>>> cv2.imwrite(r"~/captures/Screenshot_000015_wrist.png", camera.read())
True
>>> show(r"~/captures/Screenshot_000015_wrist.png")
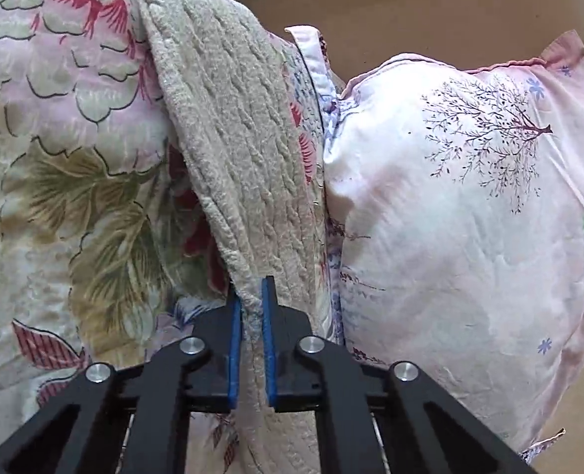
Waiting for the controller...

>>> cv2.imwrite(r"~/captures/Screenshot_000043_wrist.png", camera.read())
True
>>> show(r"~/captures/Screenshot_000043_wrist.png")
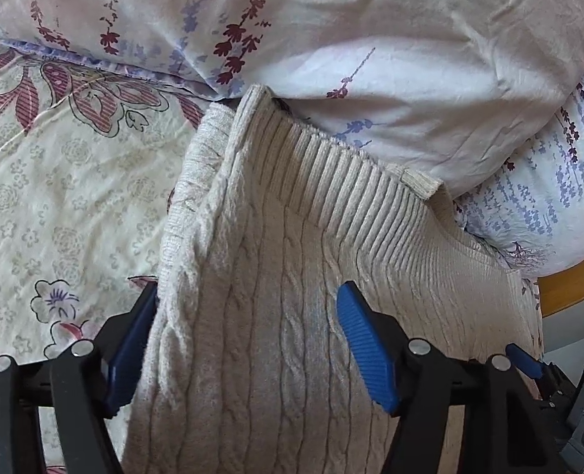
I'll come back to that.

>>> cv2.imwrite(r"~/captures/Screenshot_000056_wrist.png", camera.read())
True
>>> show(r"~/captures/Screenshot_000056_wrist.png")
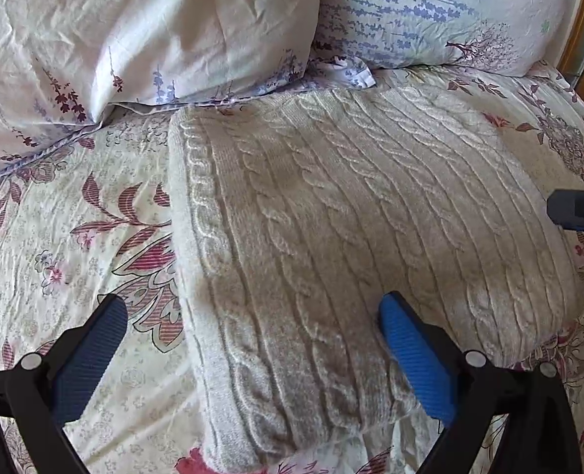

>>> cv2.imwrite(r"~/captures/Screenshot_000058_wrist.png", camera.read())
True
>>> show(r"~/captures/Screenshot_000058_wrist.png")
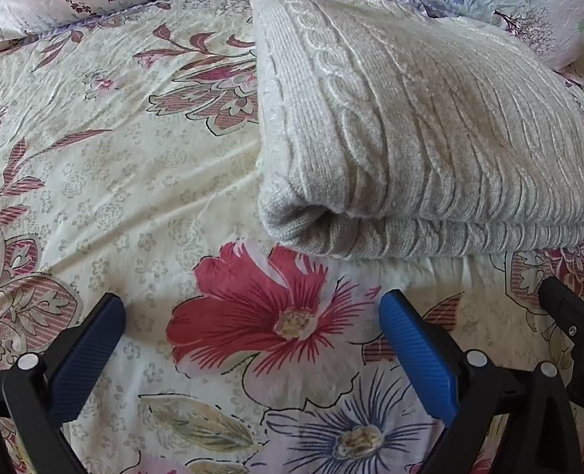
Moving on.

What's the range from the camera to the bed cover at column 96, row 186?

12.1 cm

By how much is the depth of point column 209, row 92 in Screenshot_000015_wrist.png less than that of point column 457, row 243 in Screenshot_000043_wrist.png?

16.7 cm

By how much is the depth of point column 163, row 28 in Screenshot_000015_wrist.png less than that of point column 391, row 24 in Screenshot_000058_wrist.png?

4.6 cm

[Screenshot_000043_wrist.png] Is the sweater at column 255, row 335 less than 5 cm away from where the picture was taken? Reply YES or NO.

NO

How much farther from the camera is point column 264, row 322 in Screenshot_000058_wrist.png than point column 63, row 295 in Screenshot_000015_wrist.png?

4.5 cm

